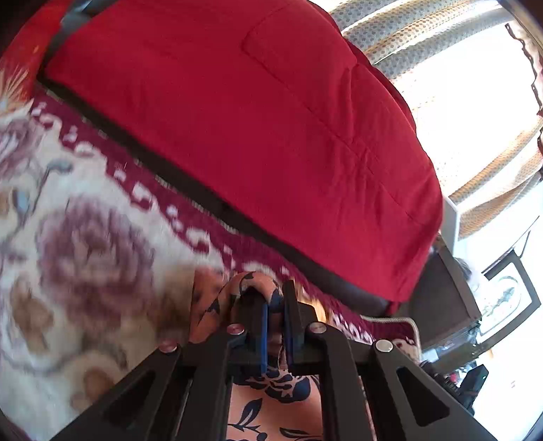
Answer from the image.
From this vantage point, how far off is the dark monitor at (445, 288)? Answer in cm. 74.4 centimeters
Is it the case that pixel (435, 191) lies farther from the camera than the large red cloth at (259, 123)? yes
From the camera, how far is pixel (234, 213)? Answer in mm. 399 millimeters
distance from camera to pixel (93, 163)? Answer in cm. 20.3 centimeters
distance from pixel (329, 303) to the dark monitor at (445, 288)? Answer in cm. 77.0 centimeters
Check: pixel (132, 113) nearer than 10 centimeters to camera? no
